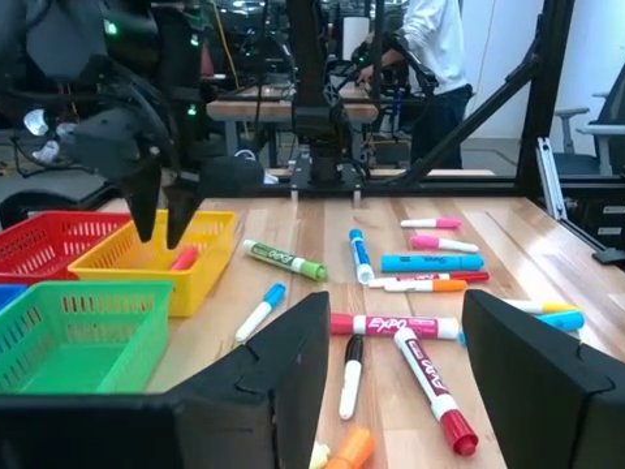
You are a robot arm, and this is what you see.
Operator: Would the yellow bin near 123,259 appear on the left or right if this photo were shown mirrored?
a: right
b: left
Robot: a: right
Operator: Suppose a pointer is wrongly resting on the blue marker near 395,262 instead of the green-capped marker near 274,255. To fix it, should it slide right or left in the picture?
a: right
b: left
Robot: b: left
Operator: Which way would a fan aimed from the green-capped marker near 274,255 at the blue marker near 395,262 push the air, right or left as seen by the camera?
a: right
b: left
Robot: a: right
